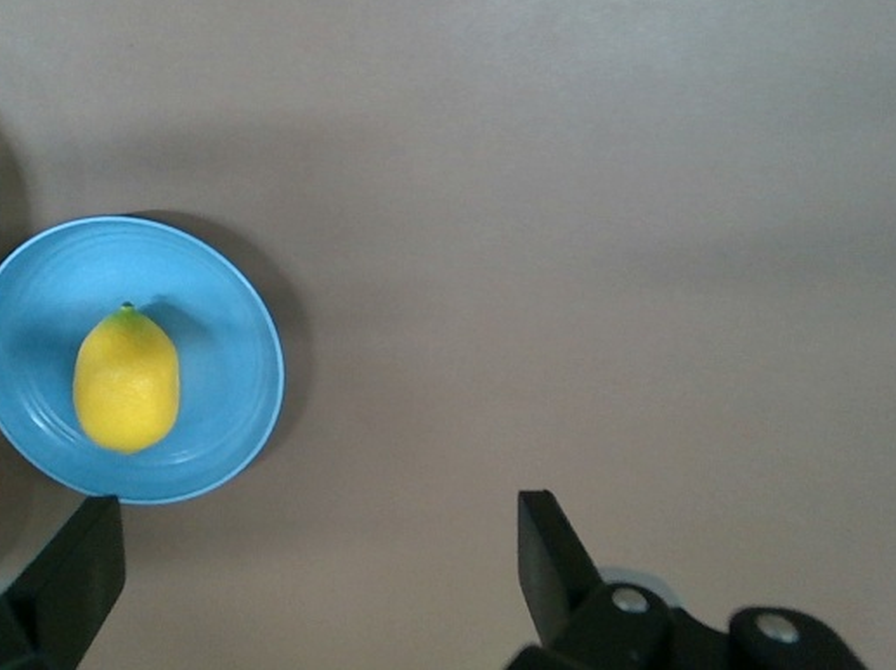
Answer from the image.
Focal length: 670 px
Suppose the fingers open to 96 millimeters. Is the lemon too wide to slip between them? no
Move the plates at (215, 437), not the camera: which way, horizontally, gets it centred in the image? right
Does the lemon need to be pushed right or left to be horizontally centred in the photo? right
